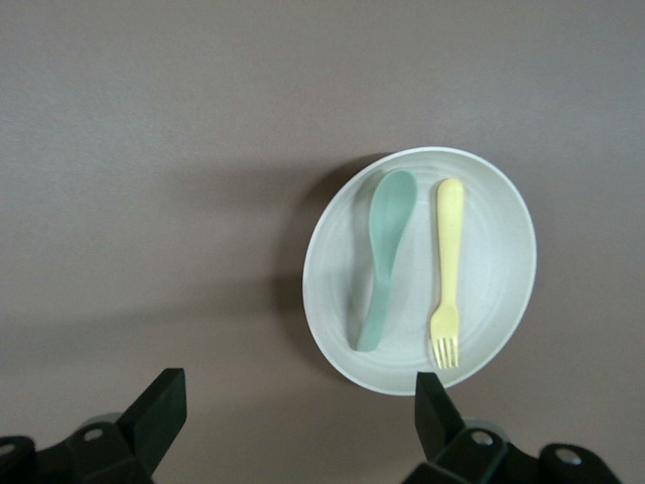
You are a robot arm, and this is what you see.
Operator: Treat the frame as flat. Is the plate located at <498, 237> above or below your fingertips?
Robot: above
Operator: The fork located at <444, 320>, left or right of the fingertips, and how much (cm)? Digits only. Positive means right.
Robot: +11
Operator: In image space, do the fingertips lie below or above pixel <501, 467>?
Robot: above
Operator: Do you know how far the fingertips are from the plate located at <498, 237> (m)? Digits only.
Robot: 0.24
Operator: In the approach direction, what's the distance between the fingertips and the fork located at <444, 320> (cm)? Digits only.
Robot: 17
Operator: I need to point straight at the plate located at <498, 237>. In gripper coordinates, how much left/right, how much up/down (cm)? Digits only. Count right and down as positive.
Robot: +16, -5
